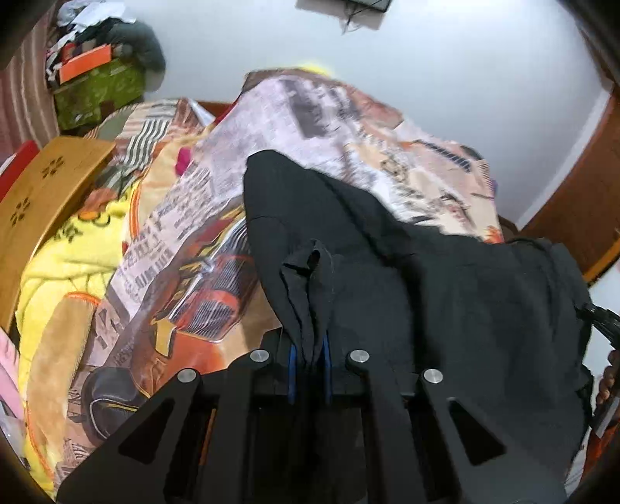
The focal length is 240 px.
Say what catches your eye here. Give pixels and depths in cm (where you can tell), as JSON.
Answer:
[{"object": "printed blanket", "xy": [202, 248], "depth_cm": 26.2}, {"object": "yellow blanket", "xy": [70, 264]}]

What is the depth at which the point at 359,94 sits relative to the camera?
1.635 ft

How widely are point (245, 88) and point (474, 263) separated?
0.51 meters

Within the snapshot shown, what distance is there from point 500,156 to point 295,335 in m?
1.83

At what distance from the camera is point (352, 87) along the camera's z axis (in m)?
0.50

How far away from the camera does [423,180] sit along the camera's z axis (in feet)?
1.49

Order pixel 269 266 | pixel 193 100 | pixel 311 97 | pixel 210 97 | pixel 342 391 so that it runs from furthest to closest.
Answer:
1. pixel 210 97
2. pixel 193 100
3. pixel 311 97
4. pixel 269 266
5. pixel 342 391

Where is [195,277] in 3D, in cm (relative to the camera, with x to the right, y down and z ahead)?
(-12.8, 3.0, 24.3)

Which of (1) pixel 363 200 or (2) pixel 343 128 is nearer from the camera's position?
(1) pixel 363 200

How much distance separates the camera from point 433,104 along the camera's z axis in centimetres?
101.9

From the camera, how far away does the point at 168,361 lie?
0.600ft

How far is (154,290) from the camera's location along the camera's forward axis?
225 millimetres

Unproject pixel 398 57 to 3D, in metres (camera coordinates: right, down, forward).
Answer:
(0.440, -0.963, 0.840)

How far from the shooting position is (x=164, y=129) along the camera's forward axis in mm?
547

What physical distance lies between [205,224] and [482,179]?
2.346ft

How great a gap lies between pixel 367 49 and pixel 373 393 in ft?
4.30

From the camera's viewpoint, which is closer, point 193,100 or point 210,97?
point 193,100

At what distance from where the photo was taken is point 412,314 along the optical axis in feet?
0.58
